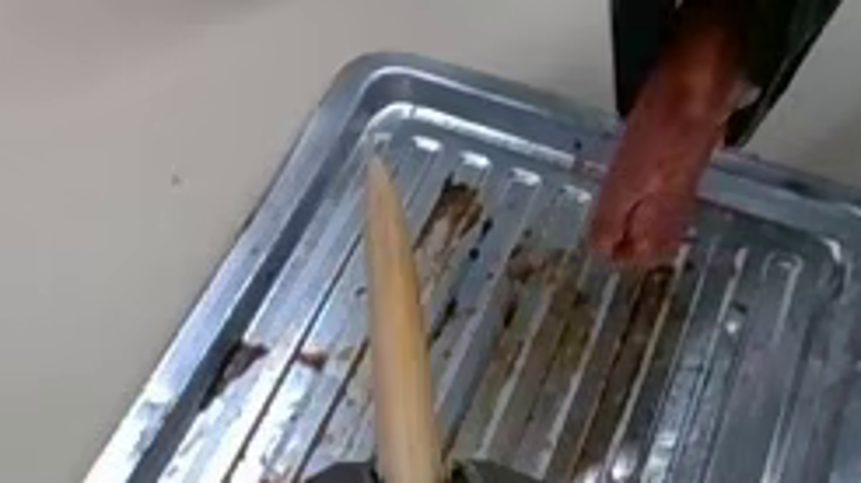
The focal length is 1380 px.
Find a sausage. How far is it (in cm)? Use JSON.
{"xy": [694, 85], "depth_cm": 26.8}
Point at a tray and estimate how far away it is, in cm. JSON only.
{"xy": [705, 397], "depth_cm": 28.7}
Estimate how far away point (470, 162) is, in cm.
32.7
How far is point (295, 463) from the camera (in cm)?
27.5
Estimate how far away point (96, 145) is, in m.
0.332
